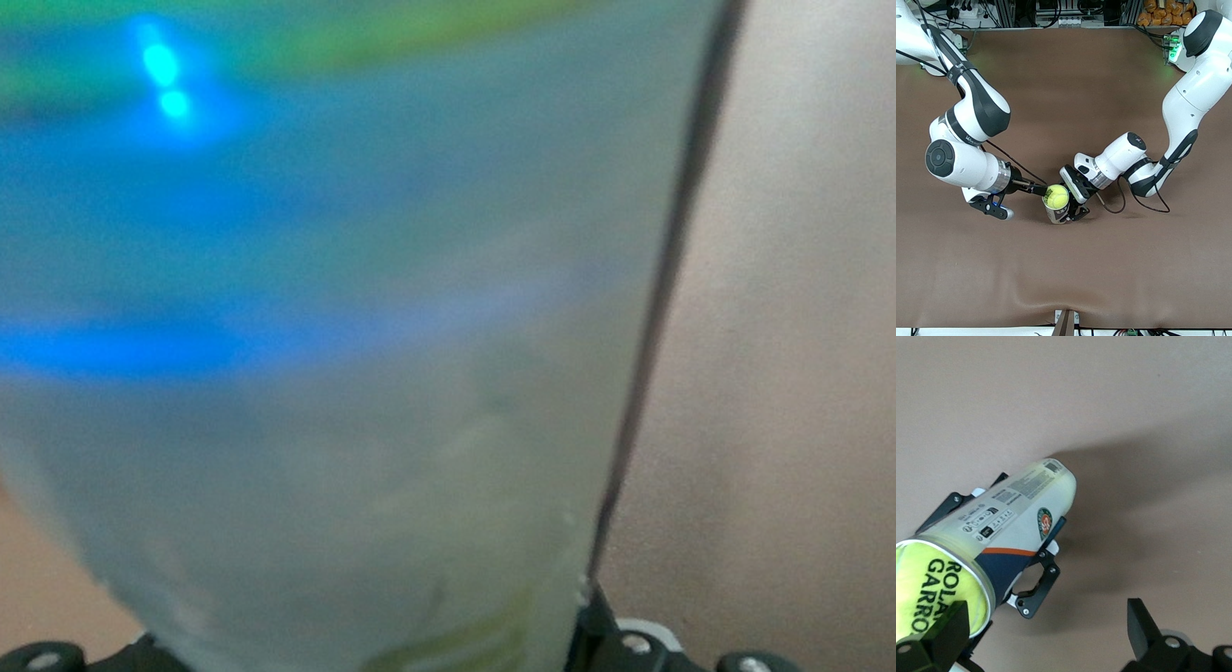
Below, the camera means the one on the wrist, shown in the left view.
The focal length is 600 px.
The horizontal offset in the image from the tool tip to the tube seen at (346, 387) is 1.3 centimeters left.
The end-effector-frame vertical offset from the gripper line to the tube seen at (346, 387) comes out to 6.3 centimeters up.
